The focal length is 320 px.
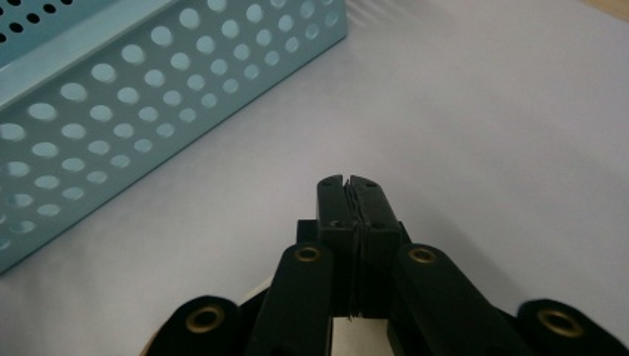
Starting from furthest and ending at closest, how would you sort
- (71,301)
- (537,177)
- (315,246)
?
1. (71,301)
2. (537,177)
3. (315,246)

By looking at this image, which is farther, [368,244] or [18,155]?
[18,155]

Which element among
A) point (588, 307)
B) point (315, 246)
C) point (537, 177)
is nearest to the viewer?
point (315, 246)

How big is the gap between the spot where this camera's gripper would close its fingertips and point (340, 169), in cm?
6.8

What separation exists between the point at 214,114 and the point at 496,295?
0.583ft

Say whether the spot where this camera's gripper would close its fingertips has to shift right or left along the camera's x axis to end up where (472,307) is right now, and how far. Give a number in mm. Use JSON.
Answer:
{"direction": "right", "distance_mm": 18}

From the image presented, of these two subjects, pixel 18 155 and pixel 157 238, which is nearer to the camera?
pixel 18 155

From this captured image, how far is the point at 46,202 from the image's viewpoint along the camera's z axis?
173 millimetres

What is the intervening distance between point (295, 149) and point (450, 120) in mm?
89

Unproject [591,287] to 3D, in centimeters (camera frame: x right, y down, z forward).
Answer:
(11.4, 4.5, 13.1)

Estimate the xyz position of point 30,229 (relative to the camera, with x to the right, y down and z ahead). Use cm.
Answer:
(-15.8, 2.9, 17.9)

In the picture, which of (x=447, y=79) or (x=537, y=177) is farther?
(x=447, y=79)

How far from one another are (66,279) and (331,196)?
0.182 m

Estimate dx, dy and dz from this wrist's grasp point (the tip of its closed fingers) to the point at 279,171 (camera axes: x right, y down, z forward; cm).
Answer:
(-2.9, -1.0, 7.5)

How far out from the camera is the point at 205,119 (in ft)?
0.652

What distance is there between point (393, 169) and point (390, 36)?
0.101 m

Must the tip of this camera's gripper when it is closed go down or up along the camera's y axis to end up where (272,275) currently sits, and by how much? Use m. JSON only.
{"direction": "down", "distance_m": 0.042}

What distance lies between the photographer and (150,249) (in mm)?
181

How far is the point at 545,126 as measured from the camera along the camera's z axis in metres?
0.166

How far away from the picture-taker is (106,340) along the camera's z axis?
163mm

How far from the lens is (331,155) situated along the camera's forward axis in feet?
0.607

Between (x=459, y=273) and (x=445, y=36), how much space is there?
189 mm

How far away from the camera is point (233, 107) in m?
0.205

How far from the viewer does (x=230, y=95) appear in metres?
0.197

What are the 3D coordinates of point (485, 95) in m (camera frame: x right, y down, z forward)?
(0.097, -0.046, 0.181)

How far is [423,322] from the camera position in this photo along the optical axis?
0.055 metres

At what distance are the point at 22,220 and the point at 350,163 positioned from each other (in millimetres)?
180
